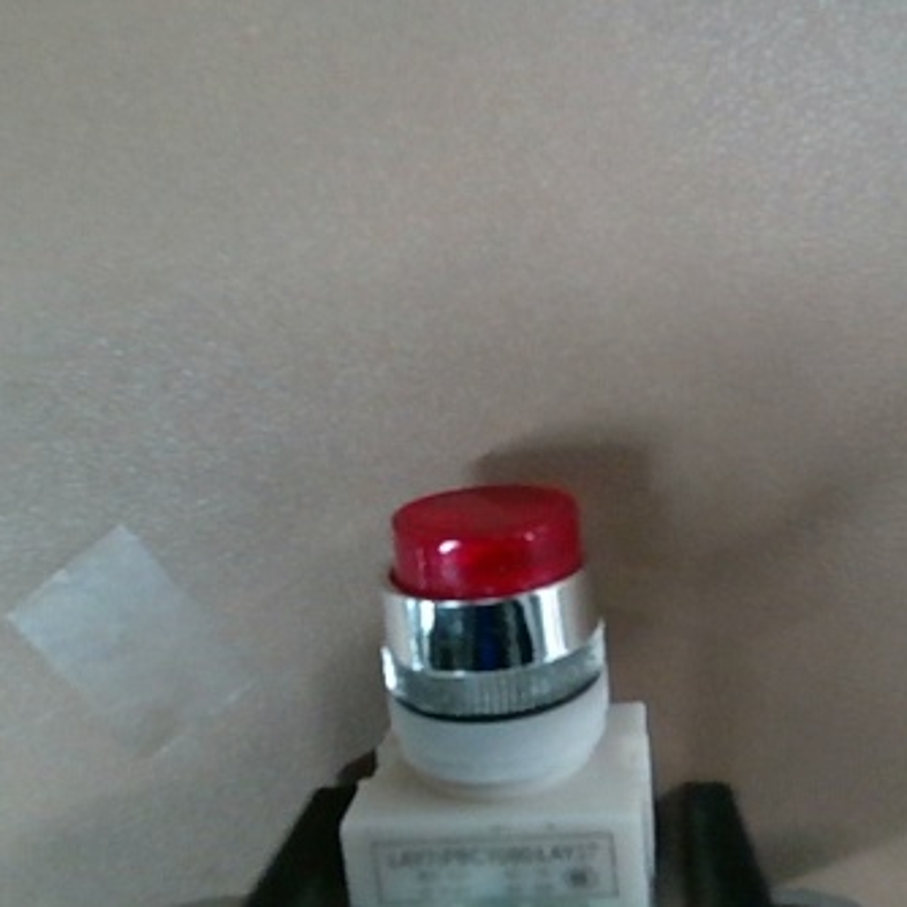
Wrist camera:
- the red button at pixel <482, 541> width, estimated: 22 mm
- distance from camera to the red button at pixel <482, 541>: 120 mm
